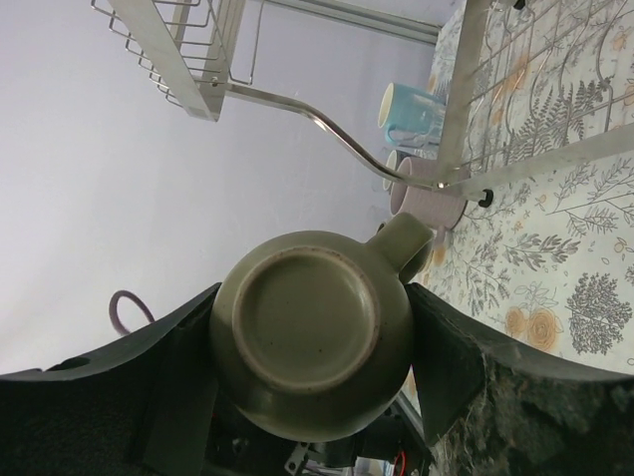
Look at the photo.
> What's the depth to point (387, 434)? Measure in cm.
The camera is 55.9 cm from point (387, 434).
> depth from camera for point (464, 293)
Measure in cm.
Around 49.6 cm.
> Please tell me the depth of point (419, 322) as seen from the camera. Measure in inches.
Roughly 4.7 in.
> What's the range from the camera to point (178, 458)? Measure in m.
Maybe 0.090 m.
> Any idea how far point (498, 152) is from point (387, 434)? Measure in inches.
approx 16.5 in
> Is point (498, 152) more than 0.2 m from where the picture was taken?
Yes
